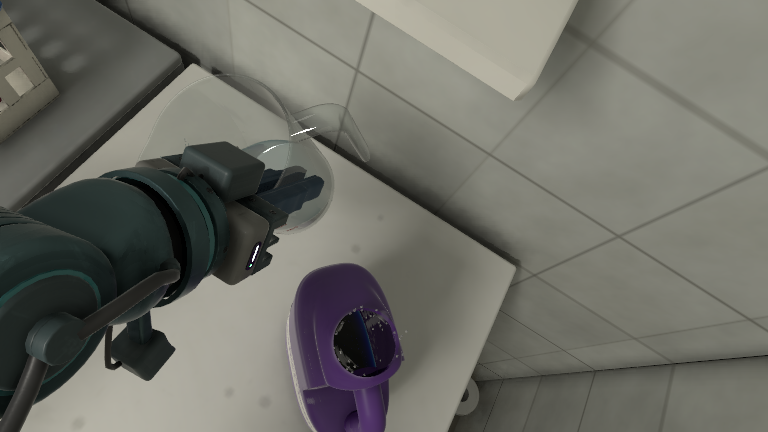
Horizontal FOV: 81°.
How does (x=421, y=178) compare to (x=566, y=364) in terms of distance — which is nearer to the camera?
(x=421, y=178)

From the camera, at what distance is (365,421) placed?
0.36m

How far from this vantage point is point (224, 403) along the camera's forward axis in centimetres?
53.2

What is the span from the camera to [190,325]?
21.81 inches

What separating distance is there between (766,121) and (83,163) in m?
0.76

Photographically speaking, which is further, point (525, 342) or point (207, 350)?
point (525, 342)

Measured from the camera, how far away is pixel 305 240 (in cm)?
63.0

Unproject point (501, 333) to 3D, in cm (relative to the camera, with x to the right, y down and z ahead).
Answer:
(27.2, 27.2, 103.5)

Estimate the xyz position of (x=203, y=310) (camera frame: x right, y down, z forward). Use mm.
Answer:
(-228, 119, 564)

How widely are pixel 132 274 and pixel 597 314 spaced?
752 mm

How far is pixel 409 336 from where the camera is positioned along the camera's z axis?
0.62 m

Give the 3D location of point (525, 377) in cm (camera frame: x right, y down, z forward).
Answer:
(37.6, 42.9, 119.0)

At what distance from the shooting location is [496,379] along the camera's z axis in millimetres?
1366

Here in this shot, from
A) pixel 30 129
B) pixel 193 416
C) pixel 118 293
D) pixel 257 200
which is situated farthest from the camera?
pixel 30 129

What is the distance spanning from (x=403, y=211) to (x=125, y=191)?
1.680ft

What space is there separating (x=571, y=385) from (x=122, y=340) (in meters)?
0.97

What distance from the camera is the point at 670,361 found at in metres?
0.76

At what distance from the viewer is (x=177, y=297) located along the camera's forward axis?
8.52 inches

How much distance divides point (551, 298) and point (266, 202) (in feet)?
2.15

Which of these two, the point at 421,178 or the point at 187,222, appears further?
the point at 421,178

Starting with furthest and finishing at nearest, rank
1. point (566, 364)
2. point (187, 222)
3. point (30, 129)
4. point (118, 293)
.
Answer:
1. point (566, 364)
2. point (30, 129)
3. point (187, 222)
4. point (118, 293)

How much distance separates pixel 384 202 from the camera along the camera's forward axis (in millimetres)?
683

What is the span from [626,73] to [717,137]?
103mm
